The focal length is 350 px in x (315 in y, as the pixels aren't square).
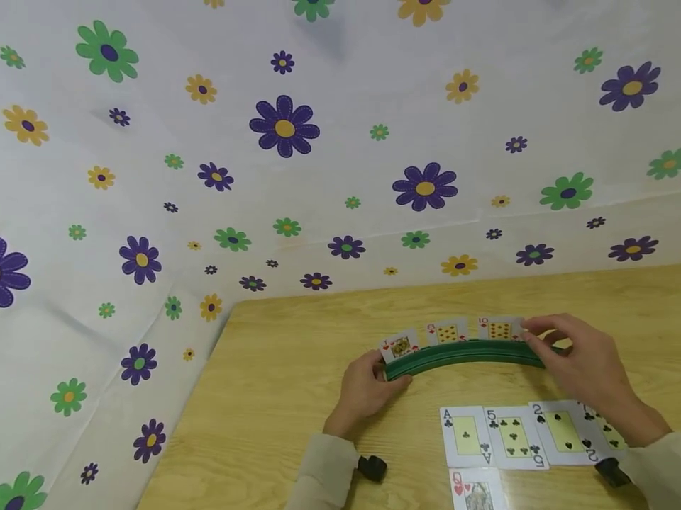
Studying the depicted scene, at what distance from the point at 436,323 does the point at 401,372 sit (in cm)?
12.1

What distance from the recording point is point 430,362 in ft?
1.90

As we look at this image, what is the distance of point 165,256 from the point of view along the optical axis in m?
0.70

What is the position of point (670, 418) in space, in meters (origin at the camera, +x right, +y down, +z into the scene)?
(0.401, 0.222, 0.419)

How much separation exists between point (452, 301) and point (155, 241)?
0.59 m

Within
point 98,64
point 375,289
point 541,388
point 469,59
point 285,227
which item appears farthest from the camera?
point 375,289

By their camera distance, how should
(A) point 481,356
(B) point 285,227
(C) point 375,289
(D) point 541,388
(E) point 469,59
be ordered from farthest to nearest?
(C) point 375,289 → (B) point 285,227 → (A) point 481,356 → (D) point 541,388 → (E) point 469,59

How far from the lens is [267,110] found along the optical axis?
0.48 meters

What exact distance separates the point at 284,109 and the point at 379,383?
468 mm

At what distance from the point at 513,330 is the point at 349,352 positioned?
294 millimetres

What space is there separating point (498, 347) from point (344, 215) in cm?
35.5

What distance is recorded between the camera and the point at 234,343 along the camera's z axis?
2.507ft

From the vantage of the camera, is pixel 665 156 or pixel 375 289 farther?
pixel 375 289

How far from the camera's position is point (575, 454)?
0.44 m

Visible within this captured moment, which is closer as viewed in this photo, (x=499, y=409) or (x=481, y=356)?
(x=499, y=409)

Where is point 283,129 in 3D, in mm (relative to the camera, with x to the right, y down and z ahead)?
(-81, -200, 499)

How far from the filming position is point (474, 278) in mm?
697

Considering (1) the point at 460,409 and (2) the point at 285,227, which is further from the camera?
(2) the point at 285,227

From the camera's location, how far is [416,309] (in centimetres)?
69.0

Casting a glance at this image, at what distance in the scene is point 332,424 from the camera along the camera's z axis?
498 millimetres

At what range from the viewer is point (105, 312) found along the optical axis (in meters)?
0.56

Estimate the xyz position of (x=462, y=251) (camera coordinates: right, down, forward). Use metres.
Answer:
(0.227, -0.008, 0.647)

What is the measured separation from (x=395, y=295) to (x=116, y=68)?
2.010ft
